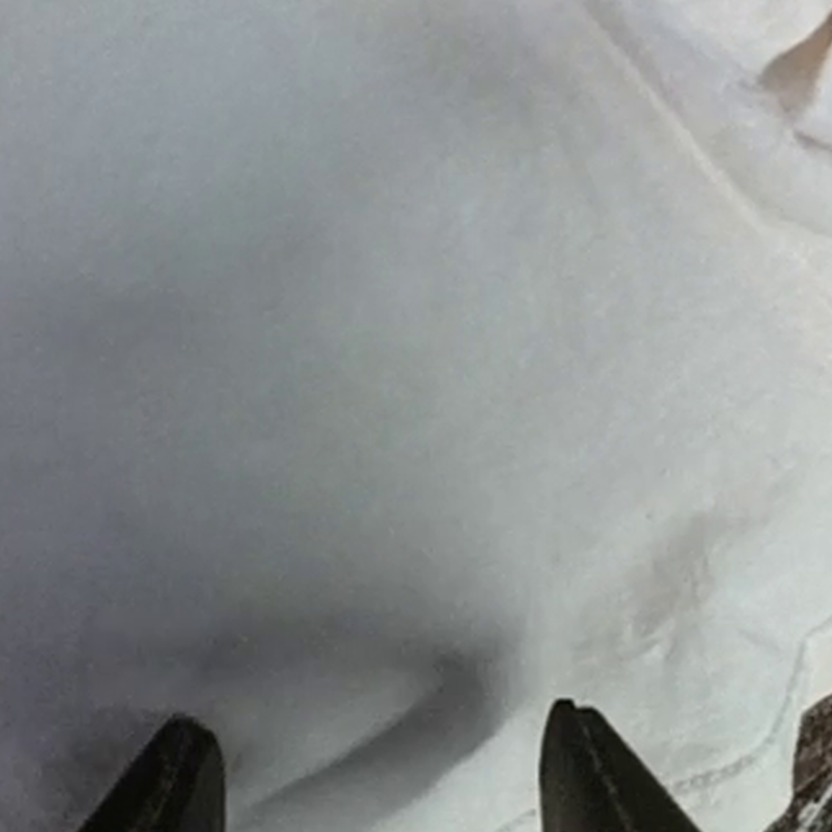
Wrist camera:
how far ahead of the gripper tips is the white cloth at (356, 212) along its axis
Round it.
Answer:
2 cm.
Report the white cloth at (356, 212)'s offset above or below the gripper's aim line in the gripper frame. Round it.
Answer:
Up 6 cm.
